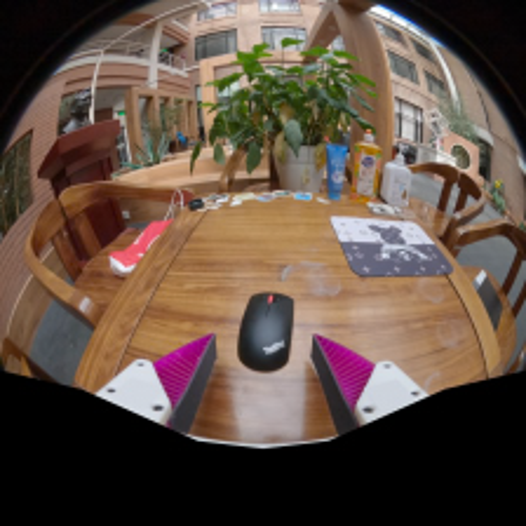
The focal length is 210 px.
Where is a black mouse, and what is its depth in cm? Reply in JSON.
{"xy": [266, 332], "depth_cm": 19.9}
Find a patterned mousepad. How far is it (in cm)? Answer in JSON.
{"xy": [372, 247], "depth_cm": 35.0}
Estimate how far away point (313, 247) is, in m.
0.36
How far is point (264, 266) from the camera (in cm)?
32.4
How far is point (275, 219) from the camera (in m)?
0.45
